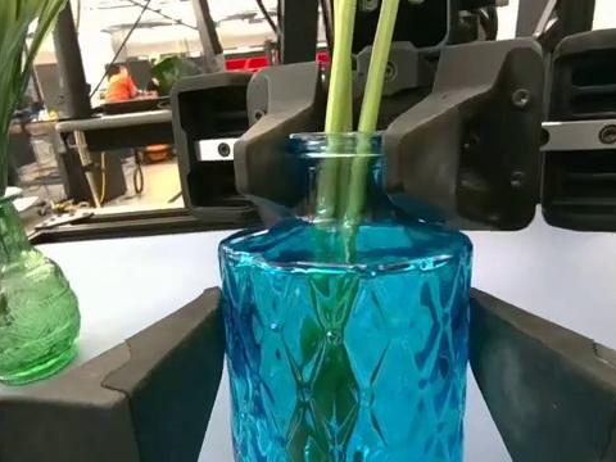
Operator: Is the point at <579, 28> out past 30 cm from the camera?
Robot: Yep
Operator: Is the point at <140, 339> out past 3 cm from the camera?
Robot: Yep
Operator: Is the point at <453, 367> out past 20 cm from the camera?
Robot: Nope
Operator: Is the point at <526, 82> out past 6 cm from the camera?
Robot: Yep
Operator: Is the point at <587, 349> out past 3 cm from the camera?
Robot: Yep
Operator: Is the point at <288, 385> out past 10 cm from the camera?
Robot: Nope
